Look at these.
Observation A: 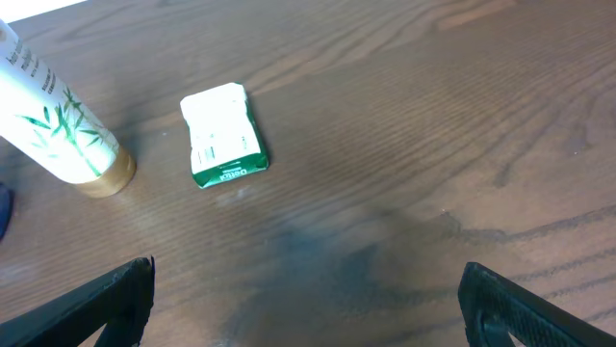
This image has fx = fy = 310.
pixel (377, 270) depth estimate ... 20 cm
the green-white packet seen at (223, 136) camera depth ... 24 cm
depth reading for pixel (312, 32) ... 36 cm
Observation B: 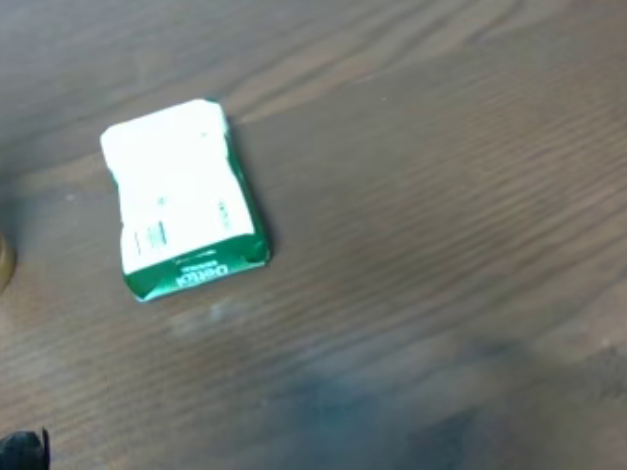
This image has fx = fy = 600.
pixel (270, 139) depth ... 30 cm
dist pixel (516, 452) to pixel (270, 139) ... 18 cm
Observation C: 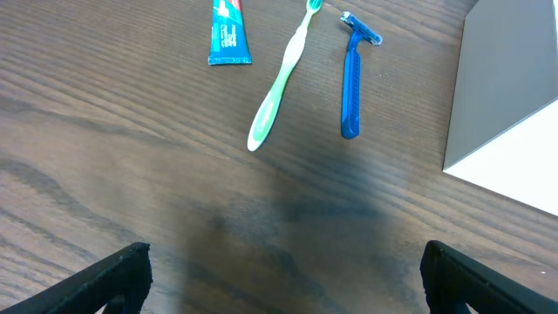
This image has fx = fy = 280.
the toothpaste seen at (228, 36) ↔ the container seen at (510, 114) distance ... 21 cm
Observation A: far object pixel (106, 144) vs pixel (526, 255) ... pixel (106, 144)
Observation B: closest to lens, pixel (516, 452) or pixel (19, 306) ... pixel (516, 452)
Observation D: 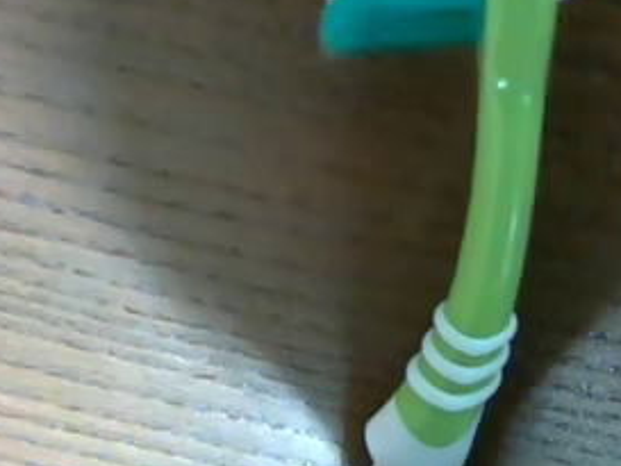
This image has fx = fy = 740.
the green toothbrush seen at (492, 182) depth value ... 6 cm
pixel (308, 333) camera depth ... 8 cm
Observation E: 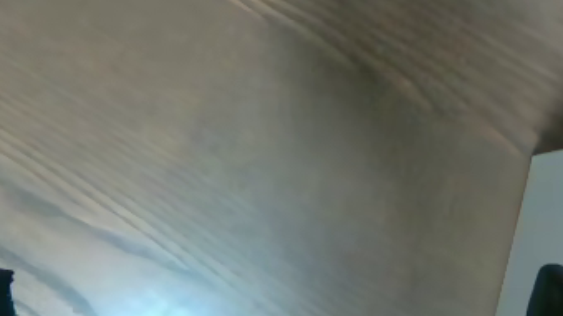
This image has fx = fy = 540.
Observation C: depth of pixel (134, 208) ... 18 cm
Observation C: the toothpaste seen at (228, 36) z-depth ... 24 cm
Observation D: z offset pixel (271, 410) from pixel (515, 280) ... 2 cm
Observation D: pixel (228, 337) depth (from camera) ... 9 cm
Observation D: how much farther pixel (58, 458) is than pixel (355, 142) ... 3 cm
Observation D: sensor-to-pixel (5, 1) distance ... 7 cm
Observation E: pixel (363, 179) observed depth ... 39 cm
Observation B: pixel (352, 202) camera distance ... 27 cm
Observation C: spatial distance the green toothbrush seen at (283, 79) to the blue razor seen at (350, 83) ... 6 cm
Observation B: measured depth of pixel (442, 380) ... 21 cm
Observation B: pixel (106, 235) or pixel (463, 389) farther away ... pixel (106, 235)
